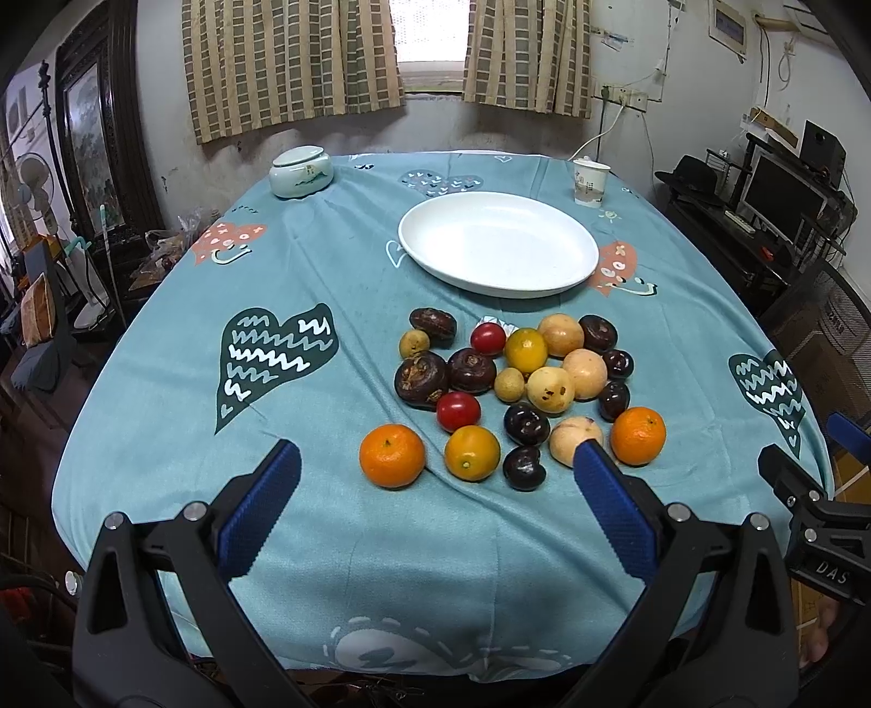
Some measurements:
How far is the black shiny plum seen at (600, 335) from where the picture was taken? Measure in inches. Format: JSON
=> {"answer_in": 11.7}
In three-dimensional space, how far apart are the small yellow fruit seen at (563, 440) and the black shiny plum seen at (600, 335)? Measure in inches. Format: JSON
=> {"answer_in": 5.1}
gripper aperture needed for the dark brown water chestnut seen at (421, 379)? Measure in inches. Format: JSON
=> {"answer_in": 1.7}
